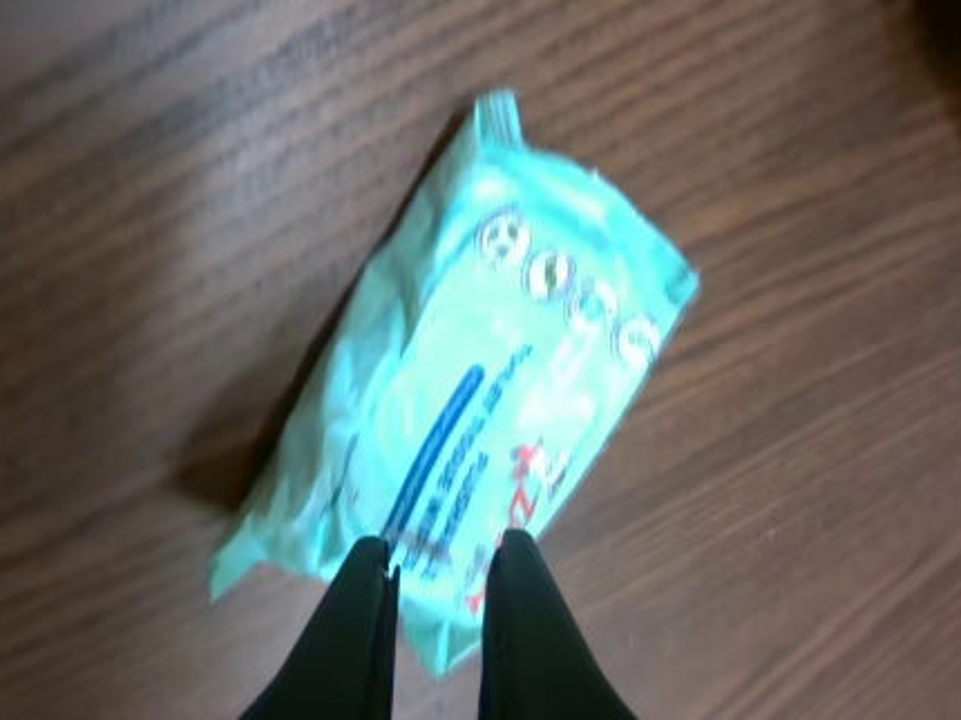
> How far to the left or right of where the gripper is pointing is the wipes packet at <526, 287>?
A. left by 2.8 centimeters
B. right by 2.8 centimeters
B. right by 2.8 centimeters
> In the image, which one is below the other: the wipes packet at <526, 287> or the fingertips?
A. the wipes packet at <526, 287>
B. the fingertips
B. the fingertips
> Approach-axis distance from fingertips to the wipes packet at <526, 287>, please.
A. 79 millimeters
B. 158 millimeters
A. 79 millimeters
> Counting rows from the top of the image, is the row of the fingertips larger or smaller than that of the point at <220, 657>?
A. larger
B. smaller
B. smaller
